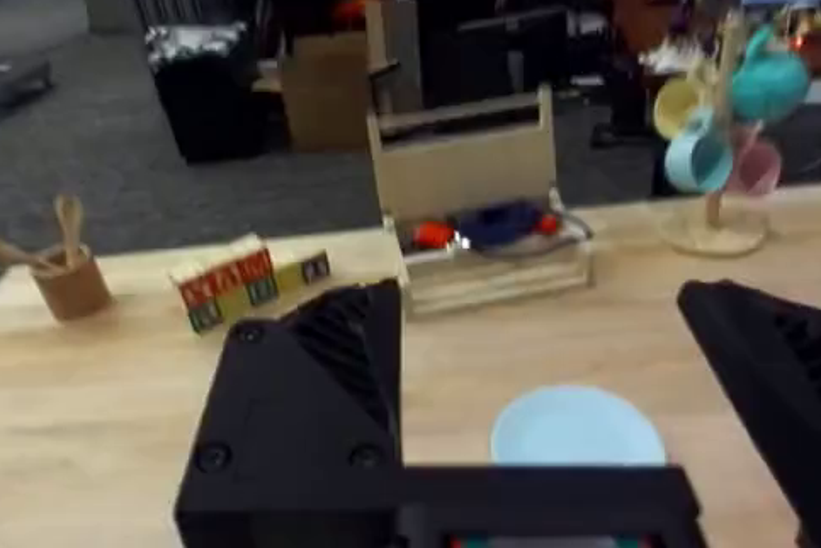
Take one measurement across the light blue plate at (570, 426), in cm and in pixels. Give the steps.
True span: about 10.8 cm
Edges: (495, 425), (651, 425)
Apparent span = 651 - 495 = 156 px
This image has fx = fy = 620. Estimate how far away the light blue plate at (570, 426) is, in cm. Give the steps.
Distance from the camera = focal length * true span / apparent span = 620 * 10.8 / 156 = 42.9 cm
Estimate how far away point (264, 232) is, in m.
2.585
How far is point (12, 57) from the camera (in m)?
5.452
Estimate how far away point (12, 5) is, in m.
6.098
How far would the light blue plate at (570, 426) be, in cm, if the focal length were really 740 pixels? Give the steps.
Distance from the camera = focal length * true span / apparent span = 740 * 10.8 / 156 = 51.2 cm
